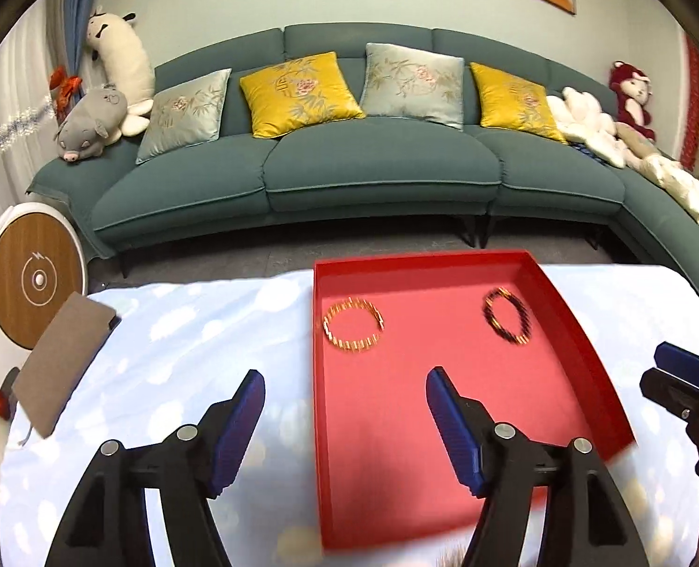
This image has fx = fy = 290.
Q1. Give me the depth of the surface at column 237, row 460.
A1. 75 mm, roughly.

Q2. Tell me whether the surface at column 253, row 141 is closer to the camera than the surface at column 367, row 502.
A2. Nope

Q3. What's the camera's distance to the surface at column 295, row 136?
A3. Roughly 874 mm.

